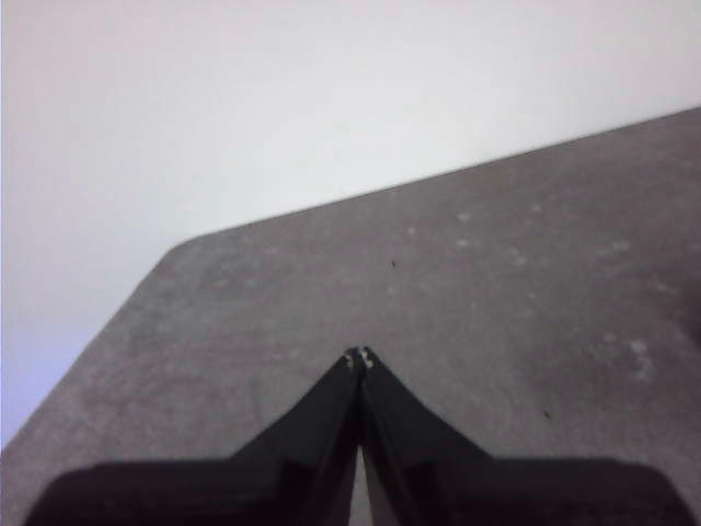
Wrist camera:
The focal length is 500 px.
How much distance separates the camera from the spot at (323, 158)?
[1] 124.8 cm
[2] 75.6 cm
2
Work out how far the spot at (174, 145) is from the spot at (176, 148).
0.5 cm.
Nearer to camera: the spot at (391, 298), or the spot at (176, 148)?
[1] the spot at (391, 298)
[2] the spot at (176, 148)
1
